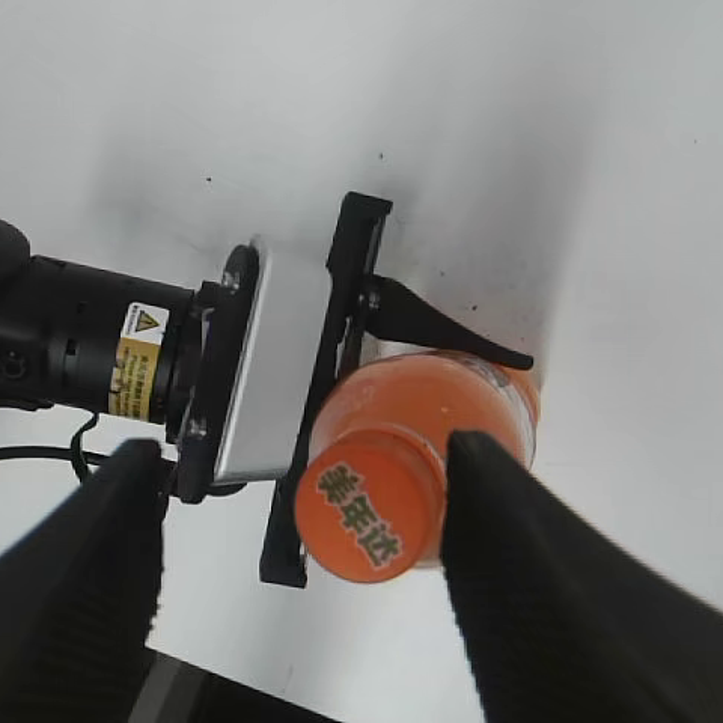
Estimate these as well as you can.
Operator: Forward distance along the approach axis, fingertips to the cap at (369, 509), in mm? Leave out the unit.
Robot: 22
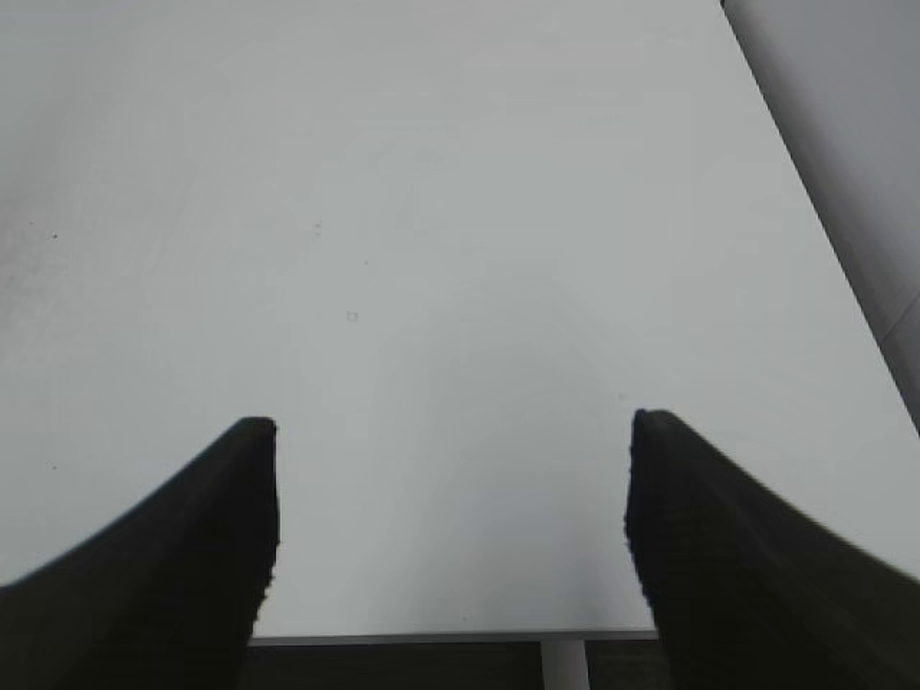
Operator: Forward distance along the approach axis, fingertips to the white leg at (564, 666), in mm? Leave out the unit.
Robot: 152
